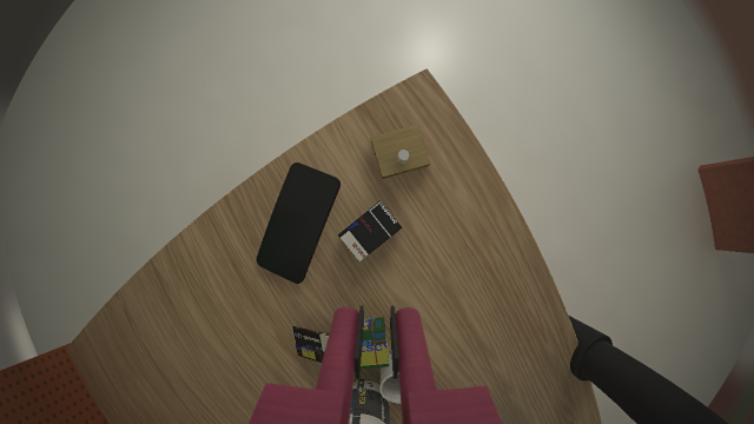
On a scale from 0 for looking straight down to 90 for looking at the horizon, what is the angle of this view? 1 deg
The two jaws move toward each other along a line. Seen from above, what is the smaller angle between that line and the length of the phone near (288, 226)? 68 deg
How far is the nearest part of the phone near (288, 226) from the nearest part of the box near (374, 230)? 22 mm
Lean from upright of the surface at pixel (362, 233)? 90 deg
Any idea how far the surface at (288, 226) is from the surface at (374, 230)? 114 mm
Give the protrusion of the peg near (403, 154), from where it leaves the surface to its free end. 23 mm
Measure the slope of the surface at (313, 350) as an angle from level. 31 deg
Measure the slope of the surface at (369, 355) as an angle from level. 0 deg
